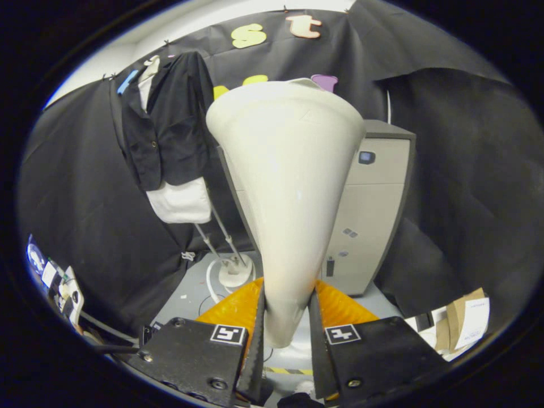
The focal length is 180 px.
Relative to the camera, the slanted stand near <235, 273> sits at a depth of 1167 mm.
The actual distance between the slanted stand near <235, 273> and the surface at <249, 80> is close to 1366 mm.
From the lens, the surface at <191, 296> is about 1209 mm away.
In the real scene, the surface at <136, 192> and the surface at <191, 296> are separated by 1047 mm, point to point.
The surface at <170, 275> appears at a camera distance of 1467 mm.
